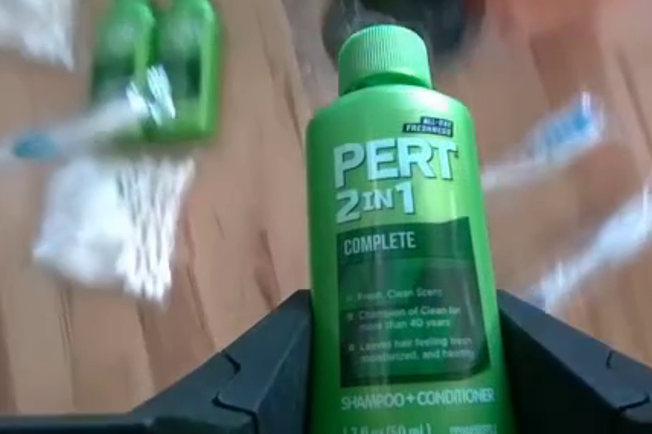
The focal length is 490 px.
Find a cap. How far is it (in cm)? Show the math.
Pixel: (383, 57)
Edges: (339, 61), (427, 54)
Size in pixels = sqrt((427 - 339)^2 + (61 - 54)^2) = 88 px
Actual size: about 2.0 cm
Depth = focal length * actual size / size in pixels = 490 * 2.0 / 88 = 11.1 cm
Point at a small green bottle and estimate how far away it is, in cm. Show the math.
Pixel: (128, 26)
Edges: (98, 37), (152, 44)
Size in pixels = sqrt((152 - 98)^2 + (44 - 37)^2) = 54 px
Actual size: about 3.2 cm
Depth = focal length * actual size / size in pixels = 490 * 3.2 / 54 = 29.0 cm
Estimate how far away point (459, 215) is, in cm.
9.1
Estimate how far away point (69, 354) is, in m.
0.29
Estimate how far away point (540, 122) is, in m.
0.27
